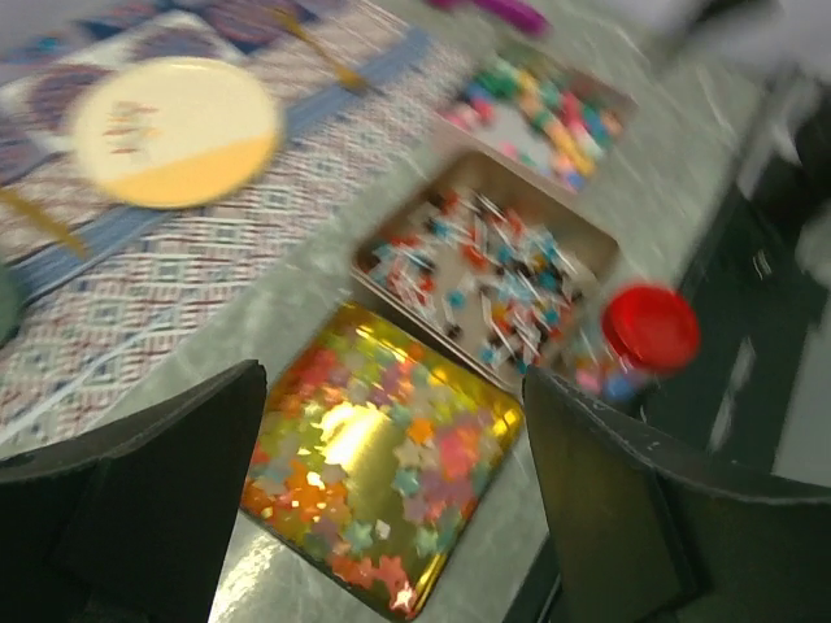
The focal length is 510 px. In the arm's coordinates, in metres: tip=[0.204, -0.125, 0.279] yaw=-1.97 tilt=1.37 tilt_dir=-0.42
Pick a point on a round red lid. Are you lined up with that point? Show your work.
Round red lid: pixel (651, 325)
Going straight down, the gripper lands at: (377, 500)
Offset right in the picture ≈ 0.179 m
Offset up in the picture ≈ 0.103 m
Picture right, in the arm's axes = (cos(yaw), sin(yaw)) = (cos(-1.97), sin(-1.97)) = (-0.389, -0.921)
Picture up, in the arm's axes = (-sin(yaw), cos(yaw)) = (0.921, -0.389)
Move = offset right × picture right + offset up × picture up = 0.179 × (-0.389, -0.921) + 0.103 × (0.921, -0.389) = (0.025, -0.205) m
New position = tip + move = (0.204, -0.125) + (0.025, -0.205) = (0.229, -0.330) m
Length of the move = √(0.025² + (-0.205)²) = 0.207 m
Lined up (within 0.02 m)? 0.207 ≥ 0.02, so no
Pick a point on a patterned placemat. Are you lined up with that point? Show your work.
Patterned placemat: pixel (94, 336)
Going straight down, the gripper lands at: (377, 500)
Offset right in the picture ≈ -0.241 m
Offset up in the picture ≈ 0.122 m
Picture right, in the arm's axes = (cos(yaw), sin(yaw)) = (cos(-1.97), sin(-1.97)) = (-0.389, -0.921)
Picture up, in the arm's axes = (-sin(yaw), cos(yaw)) = (0.921, -0.389)
Move = offset right × picture right + offset up × picture up = -0.241 × (-0.389, -0.921) + 0.122 × (0.921, -0.389) = (0.206, 0.175) m
New position = tip + move = (0.204, -0.125) + (0.206, 0.175) = (0.410, 0.050) m
Length of the move = √(0.206² + 0.175²) = 0.270 m
Lined up (within 0.02 m)? 0.270 ≥ 0.02, so no
